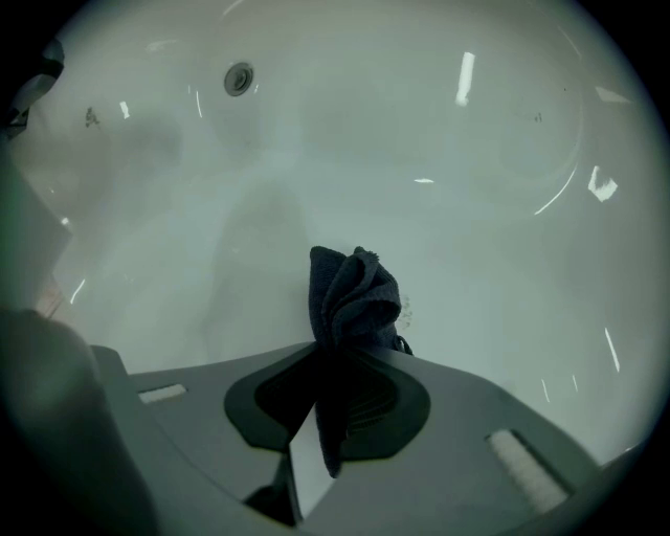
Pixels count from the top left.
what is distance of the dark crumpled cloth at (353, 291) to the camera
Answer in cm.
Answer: 10.4 cm.
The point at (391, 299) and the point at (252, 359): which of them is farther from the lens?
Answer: The point at (391, 299).
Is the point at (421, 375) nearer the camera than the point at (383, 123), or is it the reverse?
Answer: The point at (421, 375).
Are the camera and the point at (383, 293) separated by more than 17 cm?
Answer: No.
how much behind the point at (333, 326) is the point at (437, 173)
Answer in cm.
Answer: 10.7 cm.
